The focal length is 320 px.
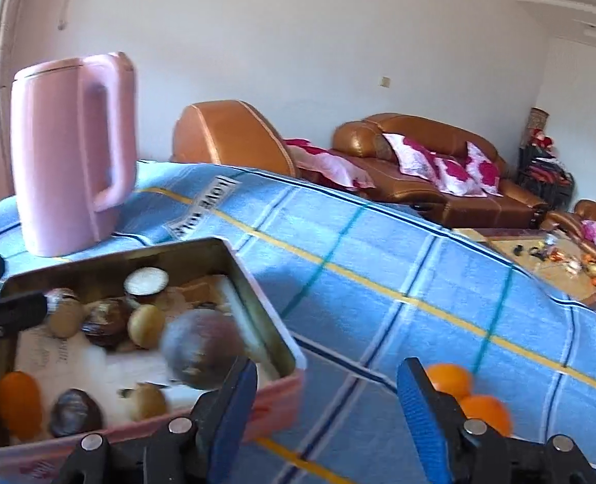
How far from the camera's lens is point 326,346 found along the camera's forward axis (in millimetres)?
219

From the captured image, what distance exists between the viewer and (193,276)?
25.9 centimetres

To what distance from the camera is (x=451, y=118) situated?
2.731 m

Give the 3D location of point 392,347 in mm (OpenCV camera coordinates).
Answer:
(71, 79, 219)

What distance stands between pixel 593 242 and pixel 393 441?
10.572 ft

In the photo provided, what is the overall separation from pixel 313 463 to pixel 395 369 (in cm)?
9.4

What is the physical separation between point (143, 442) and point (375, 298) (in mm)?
216

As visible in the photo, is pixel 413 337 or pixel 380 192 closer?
pixel 413 337

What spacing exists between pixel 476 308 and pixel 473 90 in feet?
11.071

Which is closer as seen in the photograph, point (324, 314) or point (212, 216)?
point (324, 314)

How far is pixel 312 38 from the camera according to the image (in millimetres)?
1986

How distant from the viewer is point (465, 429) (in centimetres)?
6.1

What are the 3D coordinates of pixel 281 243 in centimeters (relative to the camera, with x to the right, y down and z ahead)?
(-1.6, 0.1, 29.9)

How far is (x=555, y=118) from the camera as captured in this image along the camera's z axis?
2.829 metres

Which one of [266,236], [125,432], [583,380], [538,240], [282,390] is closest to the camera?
[125,432]

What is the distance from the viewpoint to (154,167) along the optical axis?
0.454 metres

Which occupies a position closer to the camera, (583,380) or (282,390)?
(282,390)

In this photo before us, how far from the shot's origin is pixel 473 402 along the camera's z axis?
0.144 m

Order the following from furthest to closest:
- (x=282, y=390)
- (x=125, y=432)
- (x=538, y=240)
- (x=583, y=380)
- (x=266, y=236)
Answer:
(x=538, y=240), (x=266, y=236), (x=583, y=380), (x=282, y=390), (x=125, y=432)

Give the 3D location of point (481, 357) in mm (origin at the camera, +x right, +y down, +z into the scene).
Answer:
(143, 87, 203)

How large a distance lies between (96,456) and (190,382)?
0.107m

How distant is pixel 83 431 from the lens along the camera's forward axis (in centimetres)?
11.2

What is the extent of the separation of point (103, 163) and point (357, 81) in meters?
2.410
